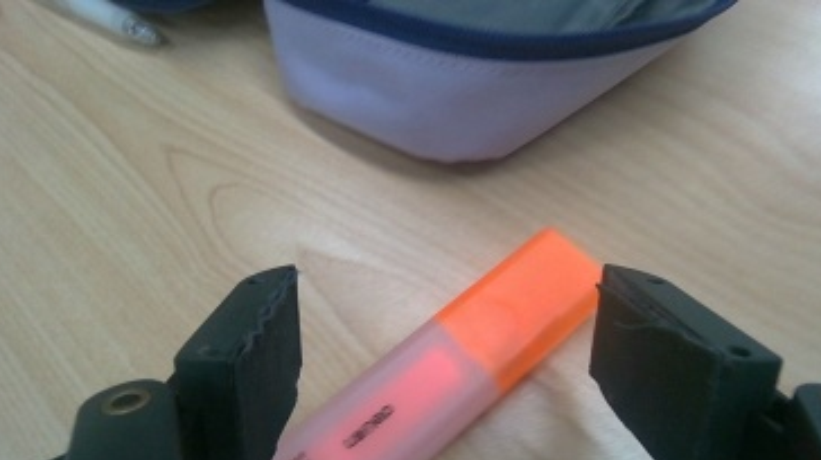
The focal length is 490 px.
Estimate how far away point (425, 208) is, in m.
0.153
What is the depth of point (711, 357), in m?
0.066
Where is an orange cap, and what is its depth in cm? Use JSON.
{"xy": [510, 319], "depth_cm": 11.4}
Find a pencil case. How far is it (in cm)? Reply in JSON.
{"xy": [449, 77], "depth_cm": 13.2}
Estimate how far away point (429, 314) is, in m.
0.135
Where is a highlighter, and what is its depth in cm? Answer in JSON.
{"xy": [393, 418], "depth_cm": 10.5}
